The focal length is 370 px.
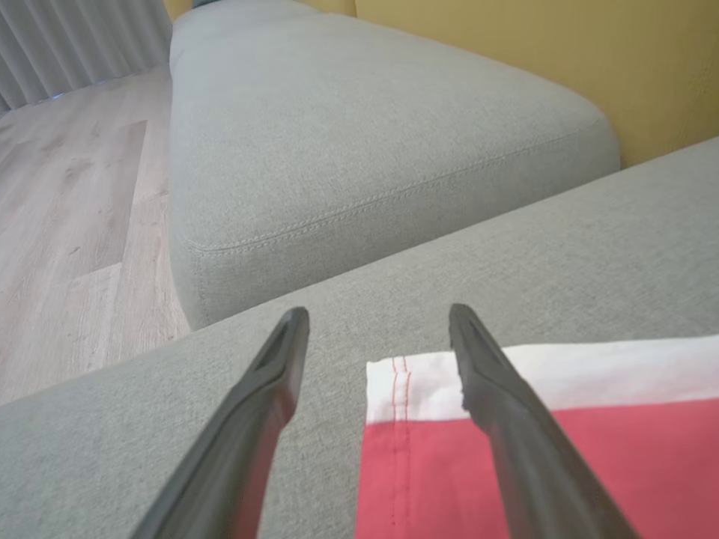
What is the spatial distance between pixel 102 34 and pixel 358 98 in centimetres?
313.5

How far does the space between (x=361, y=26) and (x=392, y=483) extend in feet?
3.308

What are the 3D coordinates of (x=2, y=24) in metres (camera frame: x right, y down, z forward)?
(-2.329, -1.605, 2.368)

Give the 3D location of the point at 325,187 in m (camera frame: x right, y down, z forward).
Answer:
(-0.034, -0.082, 0.370)

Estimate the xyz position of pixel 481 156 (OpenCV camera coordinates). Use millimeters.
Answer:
(130, -120, 388)

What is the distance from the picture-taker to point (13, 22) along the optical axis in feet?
7.835

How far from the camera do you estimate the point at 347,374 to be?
0.174m

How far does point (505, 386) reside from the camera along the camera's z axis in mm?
73

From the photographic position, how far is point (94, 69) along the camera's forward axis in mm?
2694

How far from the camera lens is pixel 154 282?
867 millimetres

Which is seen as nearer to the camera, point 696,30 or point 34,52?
point 696,30

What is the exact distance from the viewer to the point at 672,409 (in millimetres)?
117

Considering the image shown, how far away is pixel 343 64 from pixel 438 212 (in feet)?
1.188

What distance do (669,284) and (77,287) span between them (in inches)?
43.98

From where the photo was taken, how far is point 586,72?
49.3 cm

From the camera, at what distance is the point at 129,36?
8.753 feet

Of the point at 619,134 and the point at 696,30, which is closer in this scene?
the point at 696,30

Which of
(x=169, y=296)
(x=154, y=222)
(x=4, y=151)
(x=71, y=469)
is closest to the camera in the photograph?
(x=71, y=469)

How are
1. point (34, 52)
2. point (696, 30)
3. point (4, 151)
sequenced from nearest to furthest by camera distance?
point (696, 30) → point (4, 151) → point (34, 52)

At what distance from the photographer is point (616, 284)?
18.1 cm

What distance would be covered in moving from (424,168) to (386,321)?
231mm

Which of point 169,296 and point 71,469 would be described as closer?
point 71,469

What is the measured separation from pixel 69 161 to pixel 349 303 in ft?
6.239
